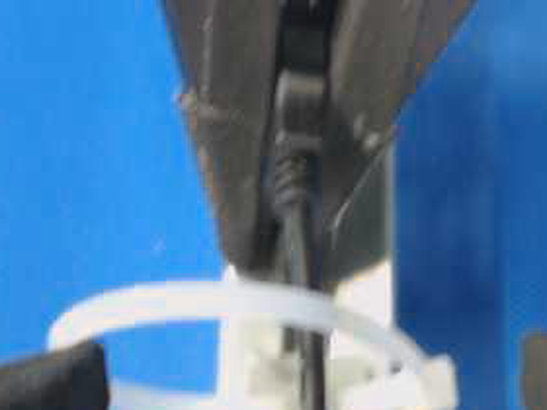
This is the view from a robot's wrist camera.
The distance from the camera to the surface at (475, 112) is 26.9 cm.
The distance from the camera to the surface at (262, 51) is 16.5 cm.
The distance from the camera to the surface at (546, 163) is 26.1 cm.
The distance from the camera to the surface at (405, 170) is 26.3 cm.
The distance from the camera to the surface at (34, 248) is 25.7 cm.
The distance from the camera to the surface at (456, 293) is 24.6 cm.
